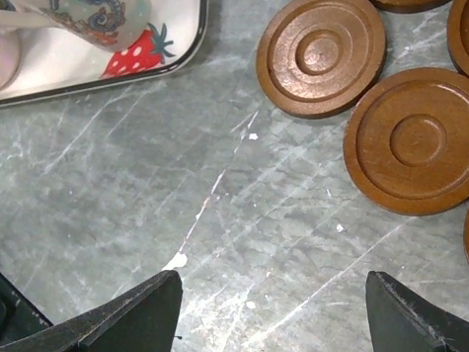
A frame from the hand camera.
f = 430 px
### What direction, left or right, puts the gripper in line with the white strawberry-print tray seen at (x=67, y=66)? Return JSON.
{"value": "left"}

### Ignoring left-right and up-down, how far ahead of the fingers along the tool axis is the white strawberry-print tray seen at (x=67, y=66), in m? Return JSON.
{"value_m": 0.346}

